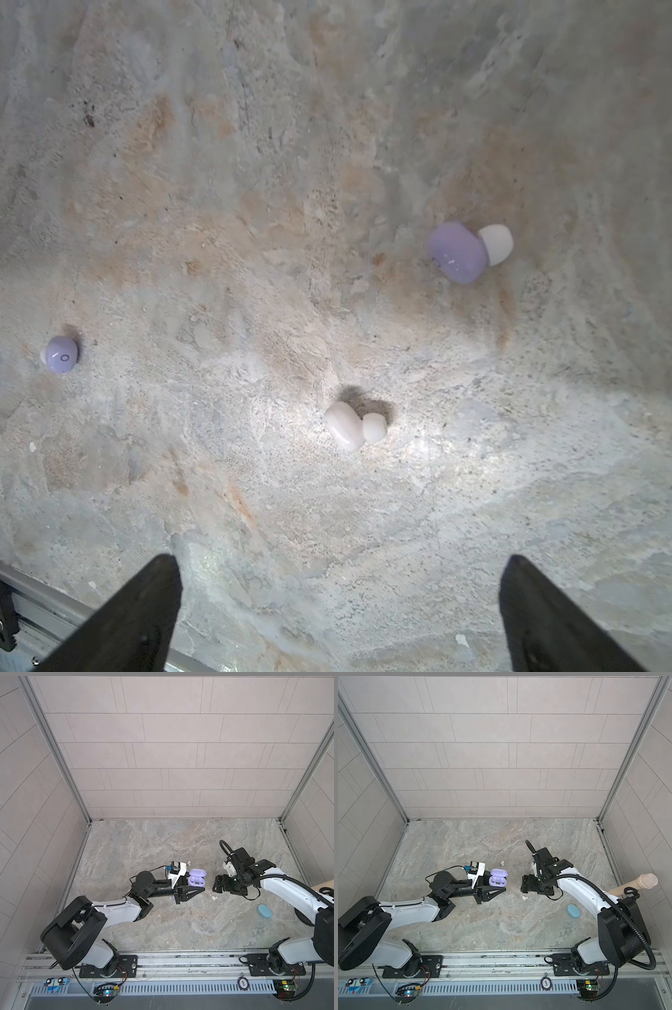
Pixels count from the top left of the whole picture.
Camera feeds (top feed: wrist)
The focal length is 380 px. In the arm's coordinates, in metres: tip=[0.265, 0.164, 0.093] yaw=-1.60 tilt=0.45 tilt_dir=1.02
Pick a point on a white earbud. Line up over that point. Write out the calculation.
White earbud: at (352, 426)
Spot straight below the gripper: (398, 439)
Error right in the image ≈ -0.017 m
Error up in the image ≈ 0.008 m
Image right, in the arm's axes = (cos(yaw), sin(yaw)) = (cos(-1.60), sin(-1.60)) = (-0.029, -1.000)
Image up, in the arm's axes = (-sin(yaw), cos(yaw)) = (1.000, -0.029)
Move = error right × image right + error up × image up = -0.017 × (-0.029, -1.000) + 0.008 × (1.000, -0.029) = (0.008, 0.017) m
Target = tip + move = (0.265, 0.164) + (0.008, 0.017) = (0.273, 0.181) m
Length of the move = √(0.008² + 0.017²) = 0.019 m
Lined up before moving (within 0.02 m)? 0.019 < 0.02, so yes
